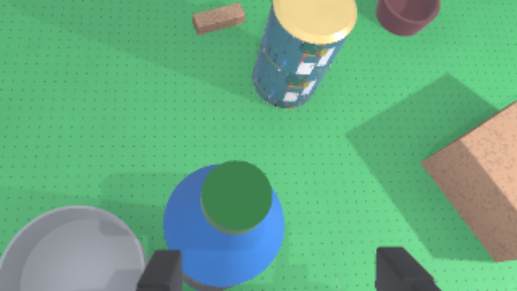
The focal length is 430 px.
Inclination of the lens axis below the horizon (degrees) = 68
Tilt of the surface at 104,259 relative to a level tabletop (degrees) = 0
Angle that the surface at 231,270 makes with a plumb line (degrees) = 27
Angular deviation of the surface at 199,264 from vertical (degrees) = 27
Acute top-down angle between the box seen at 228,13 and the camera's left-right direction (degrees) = 23
